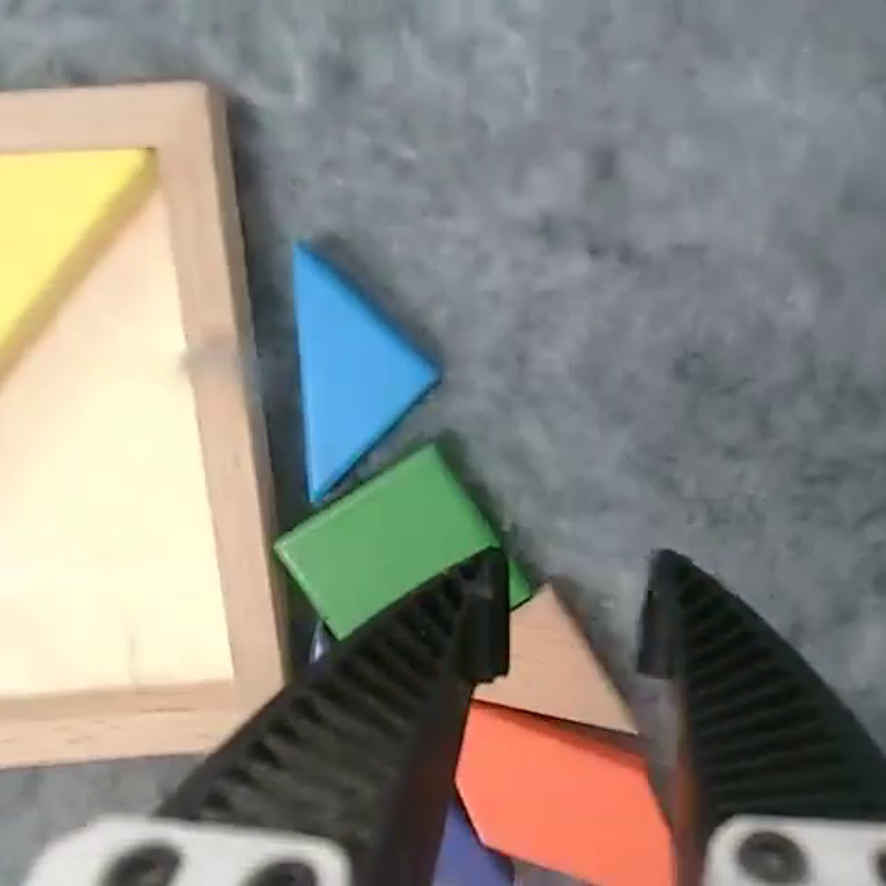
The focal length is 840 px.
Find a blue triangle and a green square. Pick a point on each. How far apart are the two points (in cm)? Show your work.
Blue triangle: pixel (353, 370), depth ≈ 14.9 cm
Green square: pixel (384, 536), depth ≈ 15.3 cm
Difference in the image plane ≈ 3.0 cm
Depth difference = 15.3 - 14.9 = 0.4 cm
Total distance = sqrt(difference in the image plane^2 + depth difference^2) = sqrt(3.0^2 + 0.4^2) = 3.0 cm
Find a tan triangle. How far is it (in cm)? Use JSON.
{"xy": [556, 654], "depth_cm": 15.8}
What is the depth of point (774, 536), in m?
0.16
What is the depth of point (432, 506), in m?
0.15
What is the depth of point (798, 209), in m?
0.15
